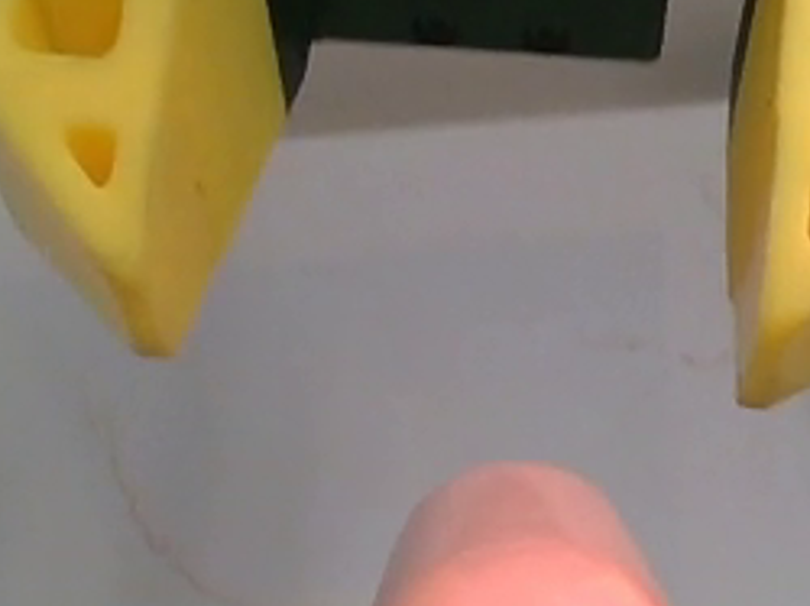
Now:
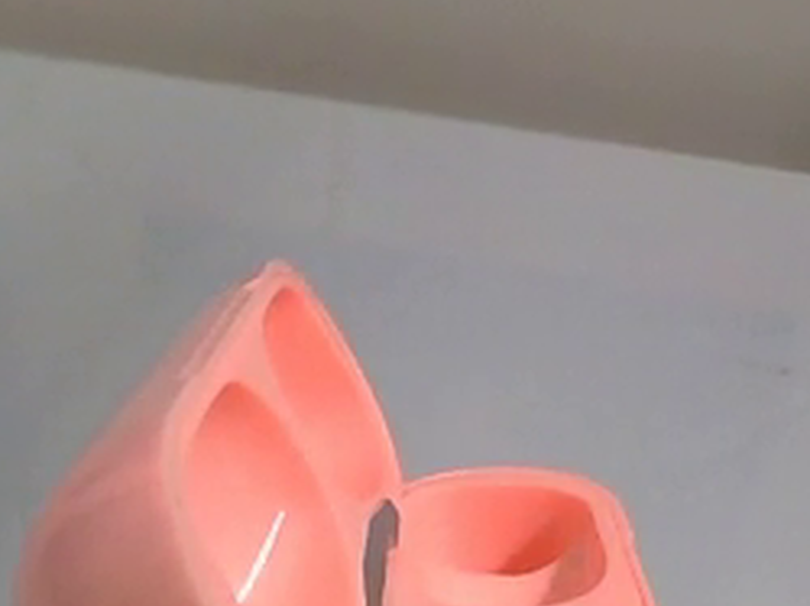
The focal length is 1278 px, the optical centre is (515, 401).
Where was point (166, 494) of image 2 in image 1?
moved
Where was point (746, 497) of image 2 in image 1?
[612, 496]
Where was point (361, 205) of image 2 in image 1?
hidden
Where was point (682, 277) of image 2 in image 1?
[518, 262]
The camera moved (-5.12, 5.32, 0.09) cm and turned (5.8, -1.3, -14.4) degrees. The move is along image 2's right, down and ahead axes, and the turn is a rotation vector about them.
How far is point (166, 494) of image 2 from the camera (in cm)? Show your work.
Same point in image 1: it moved, so can't triangulate
Depth ≈ 6.1 cm
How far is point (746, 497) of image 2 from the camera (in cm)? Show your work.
Same point in image 1: (612, 496)
Lens distortion: small
With the camera's turn undone = (612, 496) rotated by (-5.8, 1.3, 14.4) degrees = (599, 652)
Shift in y = 652 - 497 = 155 px
Pixels from centre = 652 - 401 = 251 px
Depth = (focal length * move down - pixels from centre * move ahead) / shift = (1278 * 5.32 - 251 * 0.09) / 155 = (6798.96 - 22.59) / 155 = 6776.37 / 155 = 43.7 cm
